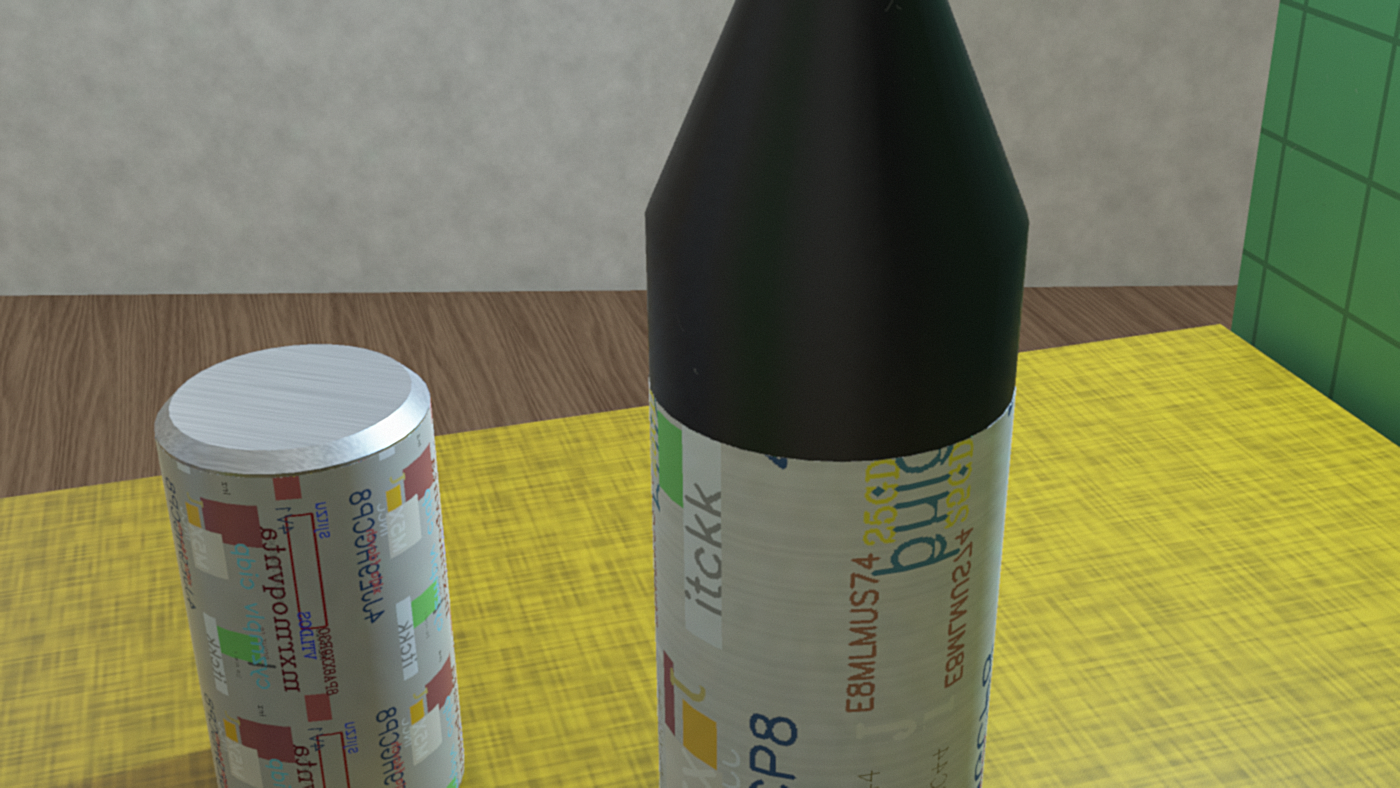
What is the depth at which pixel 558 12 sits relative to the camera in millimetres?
2575

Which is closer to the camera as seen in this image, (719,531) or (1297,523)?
(719,531)

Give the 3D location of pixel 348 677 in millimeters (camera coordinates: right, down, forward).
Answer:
(-86, 69, 397)

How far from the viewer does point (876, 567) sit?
316 millimetres

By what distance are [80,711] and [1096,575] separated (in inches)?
12.78

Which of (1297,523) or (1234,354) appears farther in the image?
(1234,354)

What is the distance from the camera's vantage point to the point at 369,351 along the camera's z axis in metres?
0.418

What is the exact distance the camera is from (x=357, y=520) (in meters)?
0.381

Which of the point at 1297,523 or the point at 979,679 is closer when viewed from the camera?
the point at 979,679

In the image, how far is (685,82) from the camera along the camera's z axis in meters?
2.625

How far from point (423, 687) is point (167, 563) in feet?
0.593

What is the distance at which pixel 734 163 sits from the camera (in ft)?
0.969

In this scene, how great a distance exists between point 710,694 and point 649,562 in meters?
0.213

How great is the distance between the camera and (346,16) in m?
2.579

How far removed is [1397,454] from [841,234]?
1.342 feet

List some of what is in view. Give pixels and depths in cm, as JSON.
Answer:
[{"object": "can", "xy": [314, 569], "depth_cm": 38.2}]

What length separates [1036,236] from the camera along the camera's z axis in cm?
274.1

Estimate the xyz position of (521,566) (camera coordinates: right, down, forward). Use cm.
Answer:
(-6.1, 5.9, 55.2)
